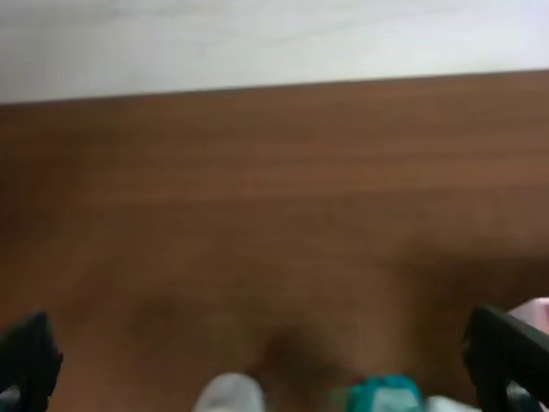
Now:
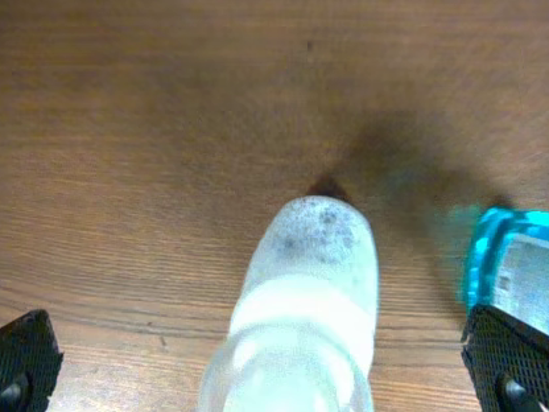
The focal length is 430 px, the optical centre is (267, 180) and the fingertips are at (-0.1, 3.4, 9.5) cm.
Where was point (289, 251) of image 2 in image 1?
[216, 404]
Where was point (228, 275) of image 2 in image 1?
out of view
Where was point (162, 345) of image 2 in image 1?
out of view
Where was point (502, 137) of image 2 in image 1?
[358, 340]
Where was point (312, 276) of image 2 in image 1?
out of view
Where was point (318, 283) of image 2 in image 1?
out of view
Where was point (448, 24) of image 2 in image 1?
[317, 272]
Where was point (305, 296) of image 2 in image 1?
out of view
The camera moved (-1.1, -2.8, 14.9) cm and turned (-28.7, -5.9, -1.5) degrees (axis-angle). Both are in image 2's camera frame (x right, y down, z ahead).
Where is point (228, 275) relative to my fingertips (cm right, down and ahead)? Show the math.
In image 1: out of view, so can't triangulate
Depth ≈ 25.4 cm
Right of the camera = (x − centre x) × depth ÷ focal length = (228 − 267) × 25.4 ÷ 430 = -2.3 cm
Down from the camera = (y − centre y) × depth ÷ focal length = (275 − 180) × 25.4 ÷ 430 = 5.6 cm
From the fingertips = (right, down, depth) − fingertips = (-2.3, 5.6, 25.4) − (-0.1, 3.4, 9.5) = (-2.2, 2.2, 15.9) cm
Between the fingers? no
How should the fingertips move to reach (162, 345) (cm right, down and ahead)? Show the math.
In image 1: out of view, so can't triangulate
Depth ≈ 26.0 cm
Right of the camera = (x − centre x) × depth ÷ focal length = (162 − 267) × 26.0 ÷ 430 = -6.3 cm
Down from the camera = (y − centre y) × depth ÷ focal length = (345 − 180) × 26.0 ÷ 430 = 10.0 cm
From the fingertips = (right, down, depth) − fingertips = (-6.3, 10.0, 26.0) − (-0.1, 3.4, 9.5) = (-6.2, 6.6, 16.5) cm
Between the fingers? no
